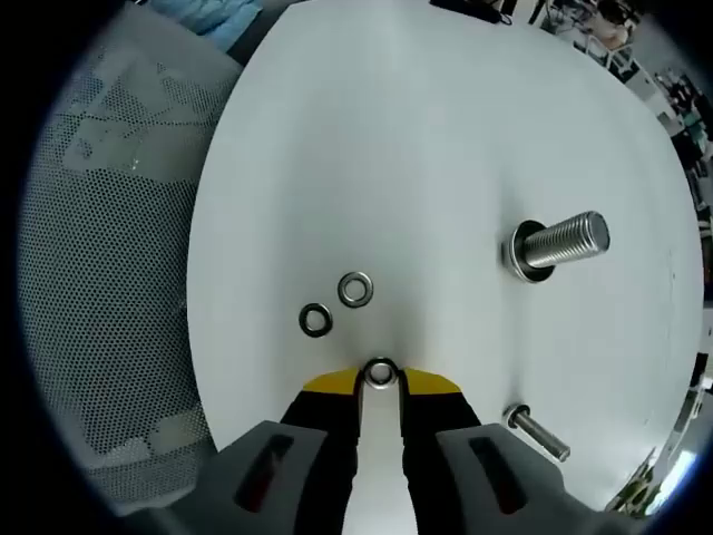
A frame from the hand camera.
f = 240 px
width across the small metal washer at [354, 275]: 1.9 centimetres.
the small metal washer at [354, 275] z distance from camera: 12.8 centimetres.
